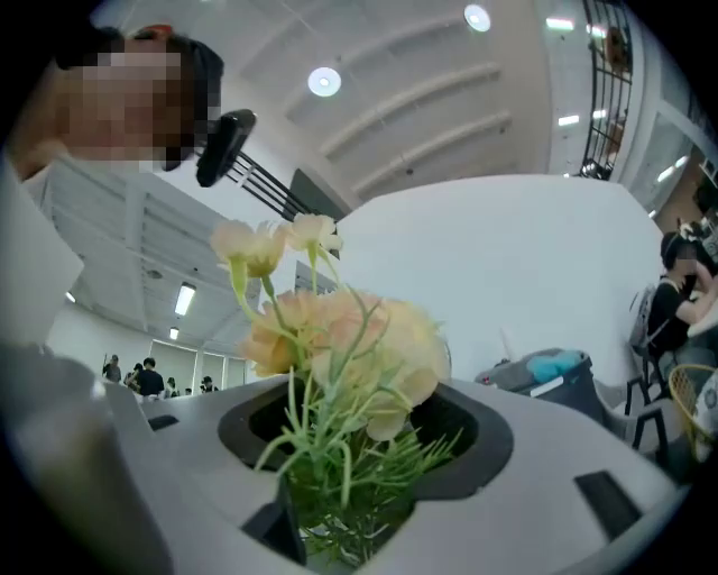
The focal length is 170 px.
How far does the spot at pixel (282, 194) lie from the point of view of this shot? Around 2.16 meters
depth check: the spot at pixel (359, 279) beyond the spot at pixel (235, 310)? No
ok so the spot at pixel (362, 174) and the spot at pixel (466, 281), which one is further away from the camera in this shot The spot at pixel (362, 174)
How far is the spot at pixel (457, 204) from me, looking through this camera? Around 1.70 meters
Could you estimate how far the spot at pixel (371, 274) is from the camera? Around 2.03 meters
